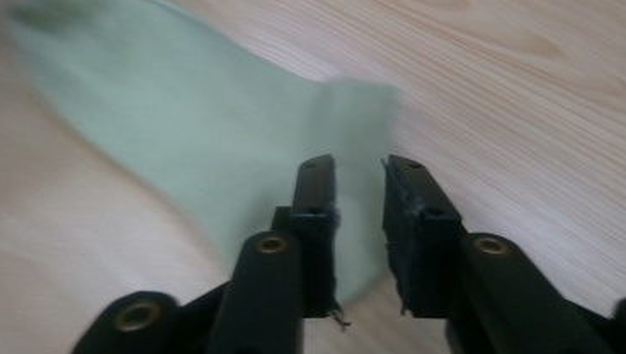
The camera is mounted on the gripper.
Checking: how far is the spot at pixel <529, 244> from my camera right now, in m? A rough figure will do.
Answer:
around 0.15 m
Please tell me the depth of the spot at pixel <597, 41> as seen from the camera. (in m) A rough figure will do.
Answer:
around 0.17 m
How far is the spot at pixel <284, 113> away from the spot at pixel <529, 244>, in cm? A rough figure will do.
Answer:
around 12 cm
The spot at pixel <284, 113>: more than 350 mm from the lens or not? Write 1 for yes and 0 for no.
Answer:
0
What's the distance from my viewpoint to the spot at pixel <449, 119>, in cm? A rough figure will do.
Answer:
around 16 cm
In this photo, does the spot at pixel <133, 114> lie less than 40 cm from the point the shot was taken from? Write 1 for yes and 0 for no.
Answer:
1
